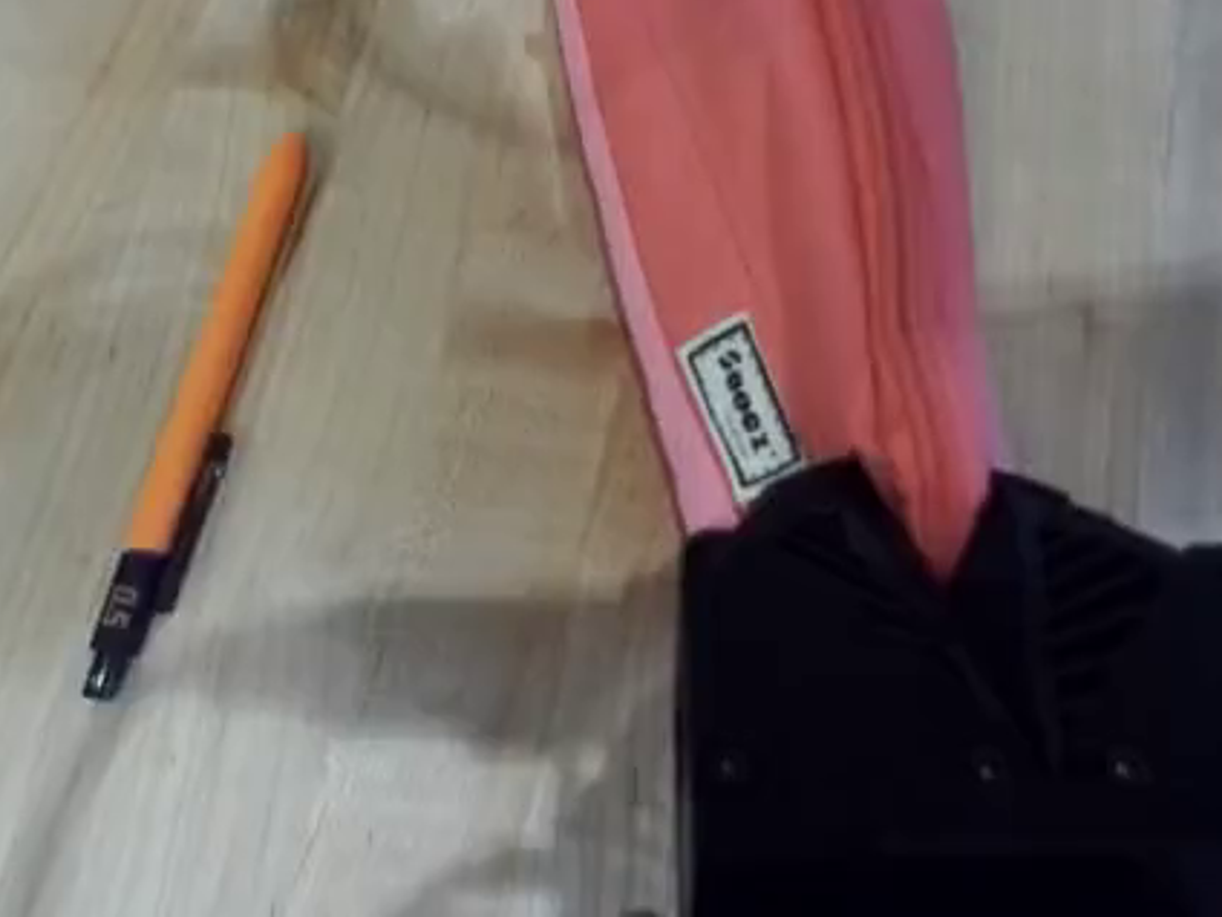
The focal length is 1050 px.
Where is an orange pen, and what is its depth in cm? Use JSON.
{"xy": [191, 454], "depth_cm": 24.7}
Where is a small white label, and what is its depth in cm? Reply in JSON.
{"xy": [724, 364], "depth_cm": 22.5}
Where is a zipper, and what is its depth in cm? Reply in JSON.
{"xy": [883, 162], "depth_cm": 20.3}
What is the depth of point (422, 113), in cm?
28.7
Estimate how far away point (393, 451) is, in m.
0.259
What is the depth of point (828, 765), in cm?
11.8
